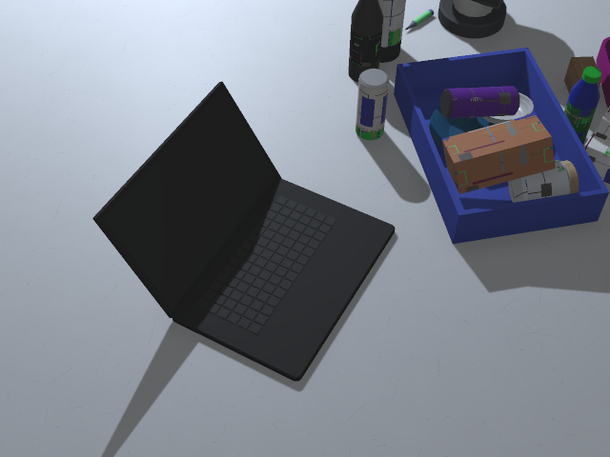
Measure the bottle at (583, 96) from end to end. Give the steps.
Real size ~ 11.7 cm
Endpoints: (573, 127), (594, 66)
Apparent size = sqrt((594 - 573)**2 + (127 - 66)**2) = 65 px
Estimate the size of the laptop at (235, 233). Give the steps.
Real size ~ 38.3 cm
Endpoints: (147, 159), (337, 319)
Apparent size = sqrt((337 - 147)**2 + (319 - 159)**2) = 248 px
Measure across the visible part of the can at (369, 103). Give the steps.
Real size ~ 5.1 cm
Endpoints: (358, 103), (386, 105)
Apparent size = sqrt((386 - 358)**2 + (105 - 103)**2) = 28 px
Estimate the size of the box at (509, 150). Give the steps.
Real size ~ 17.6 cm
Endpoints: (447, 167), (551, 139)
Apparent size = sqrt((551 - 447)**2 + (167 - 139)**2) = 108 px
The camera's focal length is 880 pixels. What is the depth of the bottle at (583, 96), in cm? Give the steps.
Distance from the camera = focal length * real size / apparent size = 880 * 11.7 / 65 = 158.4 cm
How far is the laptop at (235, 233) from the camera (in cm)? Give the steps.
Distance from the camera = focal length * real size / apparent size = 880 * 38.3 / 248 = 135.9 cm
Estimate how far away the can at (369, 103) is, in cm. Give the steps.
Distance from the camera = focal length * real size / apparent size = 880 * 5.1 / 28 = 160.3 cm
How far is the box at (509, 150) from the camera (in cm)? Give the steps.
Distance from the camera = focal length * real size / apparent size = 880 * 17.6 / 108 = 143.4 cm
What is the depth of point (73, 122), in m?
1.67
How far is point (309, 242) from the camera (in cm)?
147.2
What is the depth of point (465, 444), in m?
1.26
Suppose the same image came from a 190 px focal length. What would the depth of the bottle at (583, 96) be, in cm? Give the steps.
Distance from the camera = focal length * real size / apparent size = 190 * 11.7 / 65 = 34.2 cm
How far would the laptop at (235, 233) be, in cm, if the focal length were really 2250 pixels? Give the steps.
Distance from the camera = focal length * real size / apparent size = 2250 * 38.3 / 248 = 347.5 cm
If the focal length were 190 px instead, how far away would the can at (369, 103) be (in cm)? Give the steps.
Distance from the camera = focal length * real size / apparent size = 190 * 5.1 / 28 = 34.6 cm
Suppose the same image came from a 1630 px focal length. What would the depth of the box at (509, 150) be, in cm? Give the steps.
Distance from the camera = focal length * real size / apparent size = 1630 * 17.6 / 108 = 265.6 cm
